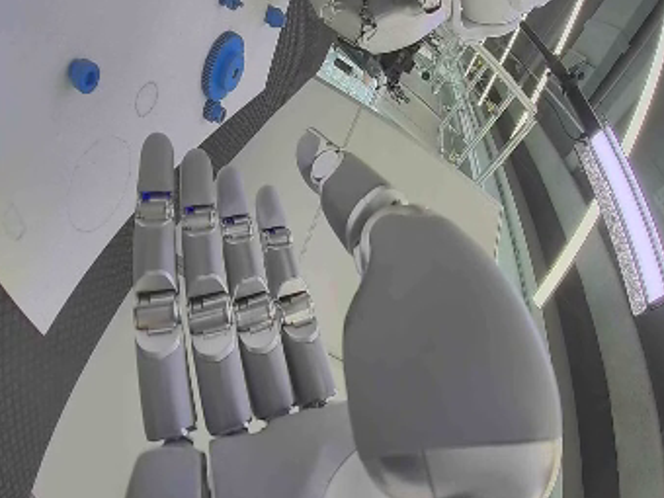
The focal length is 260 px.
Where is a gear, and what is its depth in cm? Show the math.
Position in the image: (223, 65)
Opposite edges: (212, 101), (235, 33)
Span in pixels = √((235 - 212)² + (101 - 33)²) = 72 px
Real span ≈ 6.3 cm
Depth = focal length · real span / span in pixels = 260 · 6.3 / 72 = 22.8 cm
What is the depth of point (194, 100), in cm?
23.2
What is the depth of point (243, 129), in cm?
42.8
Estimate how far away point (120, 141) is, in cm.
15.3
